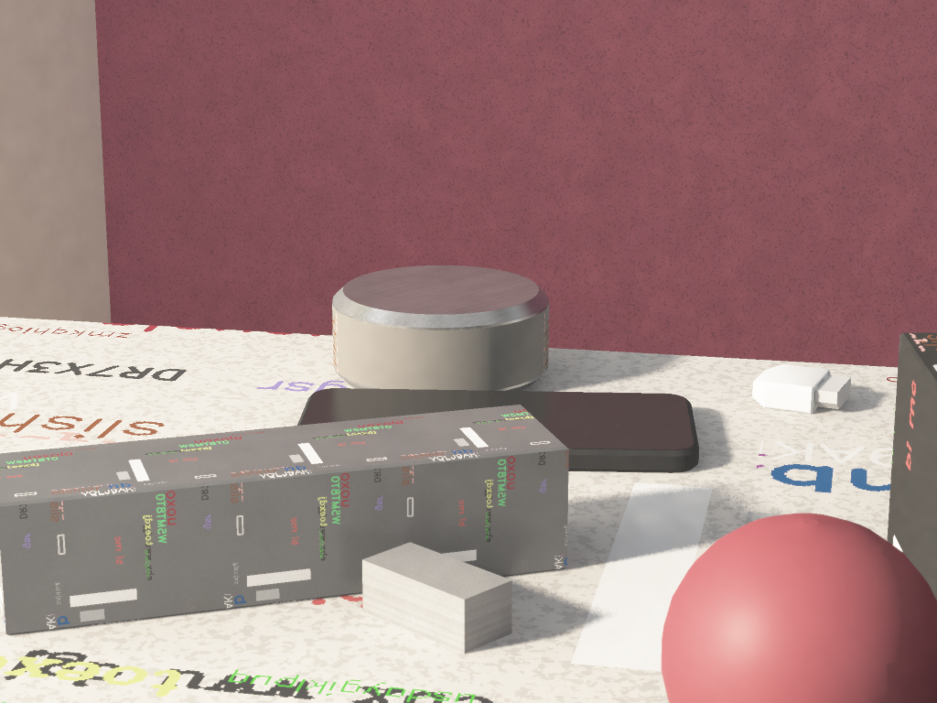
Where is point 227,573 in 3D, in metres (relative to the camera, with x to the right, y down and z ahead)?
(-0.069, 0.063, 0.582)

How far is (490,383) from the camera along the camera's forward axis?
77.1 centimetres

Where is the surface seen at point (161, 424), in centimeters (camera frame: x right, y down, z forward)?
(-11.3, 2.7, 74.9)

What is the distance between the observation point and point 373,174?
352.2 centimetres

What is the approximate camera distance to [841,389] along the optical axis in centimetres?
76.1

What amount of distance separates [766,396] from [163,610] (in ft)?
0.910

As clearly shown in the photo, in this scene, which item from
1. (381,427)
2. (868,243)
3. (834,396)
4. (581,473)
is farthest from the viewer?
(868,243)

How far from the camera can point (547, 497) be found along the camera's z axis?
23.86 inches

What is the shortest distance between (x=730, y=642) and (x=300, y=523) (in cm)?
17.1

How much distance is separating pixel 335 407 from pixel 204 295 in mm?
3068

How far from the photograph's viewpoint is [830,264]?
3142 mm

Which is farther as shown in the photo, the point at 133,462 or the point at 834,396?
the point at 834,396

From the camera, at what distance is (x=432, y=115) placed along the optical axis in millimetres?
3434

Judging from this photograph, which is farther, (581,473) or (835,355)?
(835,355)

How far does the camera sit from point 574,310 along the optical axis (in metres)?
3.389

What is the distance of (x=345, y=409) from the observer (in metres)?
0.739

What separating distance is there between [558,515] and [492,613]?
0.056 m
